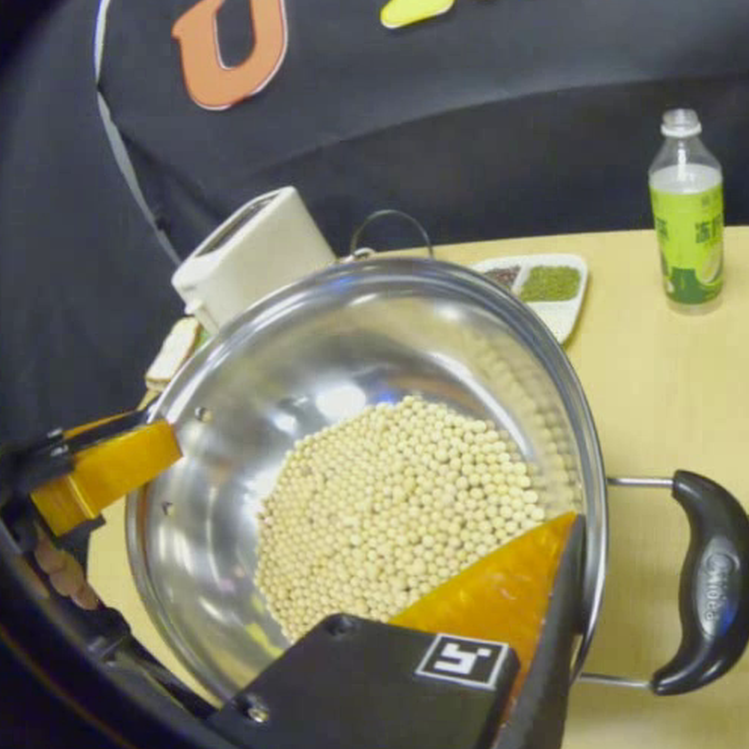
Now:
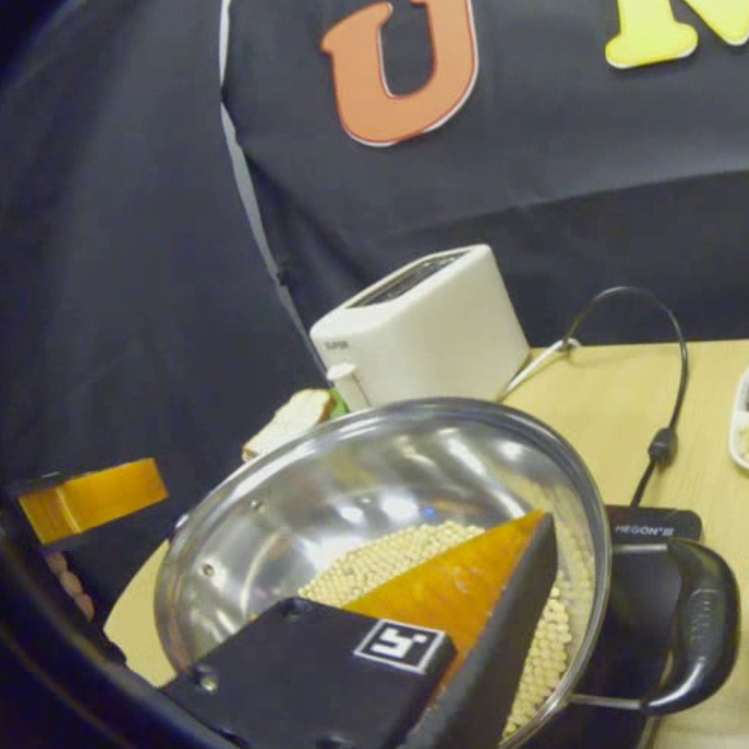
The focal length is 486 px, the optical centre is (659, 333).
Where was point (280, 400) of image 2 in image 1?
[165, 331]
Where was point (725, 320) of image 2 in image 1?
[481, 225]
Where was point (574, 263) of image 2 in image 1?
[369, 186]
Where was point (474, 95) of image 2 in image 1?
[286, 61]
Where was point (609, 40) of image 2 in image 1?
[384, 5]
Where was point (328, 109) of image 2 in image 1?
[179, 84]
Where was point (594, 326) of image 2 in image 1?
[391, 235]
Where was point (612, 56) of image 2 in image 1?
[386, 19]
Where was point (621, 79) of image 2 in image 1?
[396, 35]
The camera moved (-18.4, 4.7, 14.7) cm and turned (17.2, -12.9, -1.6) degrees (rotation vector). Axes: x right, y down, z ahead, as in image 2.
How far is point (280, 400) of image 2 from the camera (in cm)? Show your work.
Match in image 1: (165, 331)
Lens distortion: too large to triangulate
Estimated depth: about 59.5 cm
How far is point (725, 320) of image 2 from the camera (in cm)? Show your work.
Match in image 1: (481, 225)
Lens distortion: too large to triangulate
Estimated depth: about 64.5 cm
